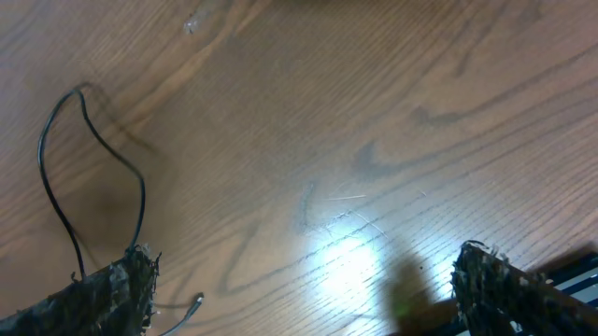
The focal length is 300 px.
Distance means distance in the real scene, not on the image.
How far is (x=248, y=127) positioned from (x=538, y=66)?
11.25 inches

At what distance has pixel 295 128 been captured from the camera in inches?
12.98

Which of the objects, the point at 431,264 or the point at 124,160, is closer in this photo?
the point at 431,264

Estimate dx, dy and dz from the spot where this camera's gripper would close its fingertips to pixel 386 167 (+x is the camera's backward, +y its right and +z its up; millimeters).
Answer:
(-220, 94, 34)

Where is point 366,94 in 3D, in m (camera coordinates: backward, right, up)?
(-0.308, 0.072, 0.073)

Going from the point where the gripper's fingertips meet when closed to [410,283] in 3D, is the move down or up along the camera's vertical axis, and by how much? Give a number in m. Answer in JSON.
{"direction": "down", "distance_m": 0.092}

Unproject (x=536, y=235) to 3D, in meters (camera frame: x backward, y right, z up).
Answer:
(-0.293, 0.235, -0.067)

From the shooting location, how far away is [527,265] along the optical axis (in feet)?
0.98

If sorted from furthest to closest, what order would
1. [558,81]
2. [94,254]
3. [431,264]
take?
[94,254] → [431,264] → [558,81]

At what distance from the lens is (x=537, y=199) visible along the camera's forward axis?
28.7cm

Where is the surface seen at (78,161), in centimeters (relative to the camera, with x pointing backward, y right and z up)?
(-40.3, -29.1, 0.6)

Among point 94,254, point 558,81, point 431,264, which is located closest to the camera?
point 558,81

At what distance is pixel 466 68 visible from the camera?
284 mm

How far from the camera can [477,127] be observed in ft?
0.95

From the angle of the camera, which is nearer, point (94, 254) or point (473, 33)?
point (473, 33)

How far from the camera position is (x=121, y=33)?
1.178ft

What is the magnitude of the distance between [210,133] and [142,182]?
0.387 feet

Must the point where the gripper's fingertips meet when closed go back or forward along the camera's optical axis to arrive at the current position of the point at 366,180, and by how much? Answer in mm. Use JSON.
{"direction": "forward", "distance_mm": 227}

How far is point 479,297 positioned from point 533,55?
288mm

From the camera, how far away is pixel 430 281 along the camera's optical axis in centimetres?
32.3

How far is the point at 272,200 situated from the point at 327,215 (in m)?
0.07

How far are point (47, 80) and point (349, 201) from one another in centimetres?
41.8

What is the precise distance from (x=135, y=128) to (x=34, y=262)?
11.12 inches

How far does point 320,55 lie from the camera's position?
312mm

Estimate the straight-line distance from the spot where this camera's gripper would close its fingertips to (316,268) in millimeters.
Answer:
270

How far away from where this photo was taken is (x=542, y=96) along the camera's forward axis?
27.4 centimetres

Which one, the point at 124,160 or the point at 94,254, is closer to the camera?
the point at 124,160
